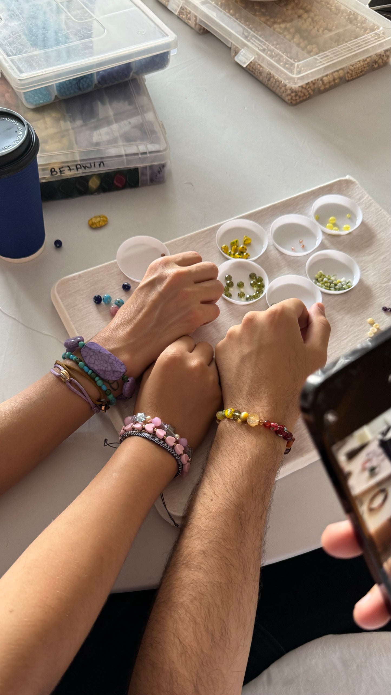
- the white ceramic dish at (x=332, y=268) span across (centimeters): 5.3
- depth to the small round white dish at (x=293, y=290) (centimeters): 65.9
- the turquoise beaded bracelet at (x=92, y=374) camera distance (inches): 22.6
